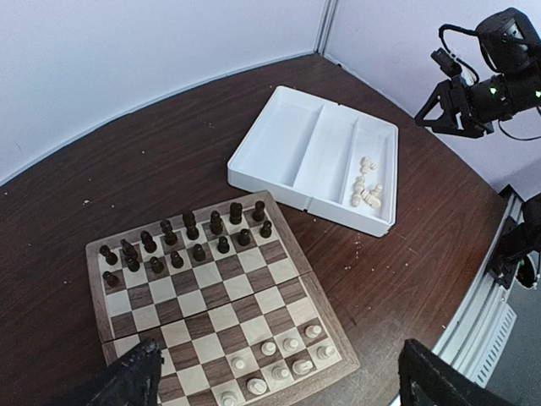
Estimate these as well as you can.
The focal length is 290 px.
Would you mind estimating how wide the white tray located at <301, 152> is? 0.274 m
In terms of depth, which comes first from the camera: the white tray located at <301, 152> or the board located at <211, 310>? The board
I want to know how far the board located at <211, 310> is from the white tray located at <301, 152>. 0.327 m
